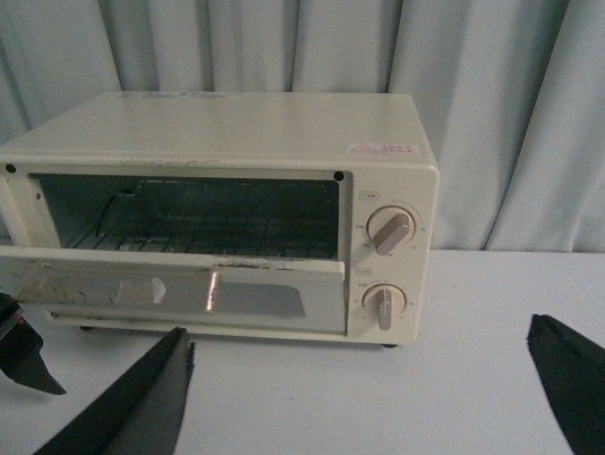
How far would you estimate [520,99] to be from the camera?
0.49 metres

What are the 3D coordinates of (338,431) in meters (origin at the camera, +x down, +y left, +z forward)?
(0.169, -0.030, 0.372)

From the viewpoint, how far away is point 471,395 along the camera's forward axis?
40.1cm

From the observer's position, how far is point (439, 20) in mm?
443

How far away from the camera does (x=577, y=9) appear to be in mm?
420

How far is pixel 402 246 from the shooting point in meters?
0.36

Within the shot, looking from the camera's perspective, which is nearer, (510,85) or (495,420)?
(495,420)

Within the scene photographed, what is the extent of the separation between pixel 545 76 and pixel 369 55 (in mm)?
182

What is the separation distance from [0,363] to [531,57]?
0.54 meters

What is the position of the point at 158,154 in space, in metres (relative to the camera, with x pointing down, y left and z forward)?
(-0.056, 0.112, 0.350)

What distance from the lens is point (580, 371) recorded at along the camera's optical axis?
82 millimetres

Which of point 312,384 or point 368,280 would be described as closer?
point 368,280

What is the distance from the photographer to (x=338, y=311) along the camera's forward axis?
40.2cm

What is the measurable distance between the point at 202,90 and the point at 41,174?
0.21m

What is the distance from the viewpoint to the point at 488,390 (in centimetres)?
40.6

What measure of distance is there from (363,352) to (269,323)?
0.339 feet

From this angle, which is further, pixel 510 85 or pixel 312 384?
pixel 510 85

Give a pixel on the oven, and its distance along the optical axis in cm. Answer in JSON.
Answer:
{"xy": [213, 209], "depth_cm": 57.2}
